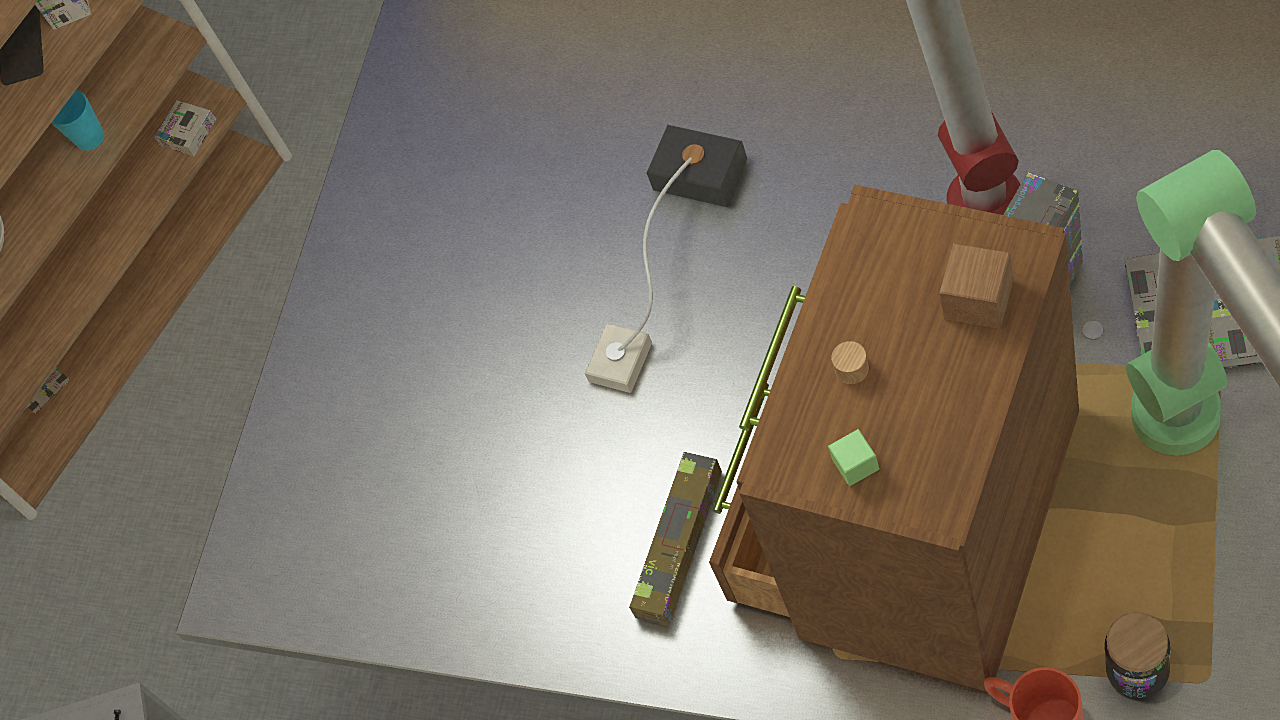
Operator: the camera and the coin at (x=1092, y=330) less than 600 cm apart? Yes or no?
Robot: yes
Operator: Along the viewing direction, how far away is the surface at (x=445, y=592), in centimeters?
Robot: 261 cm
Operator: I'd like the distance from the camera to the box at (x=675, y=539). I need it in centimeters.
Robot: 254 cm
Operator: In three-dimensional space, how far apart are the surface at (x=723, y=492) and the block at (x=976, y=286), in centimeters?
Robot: 50 cm
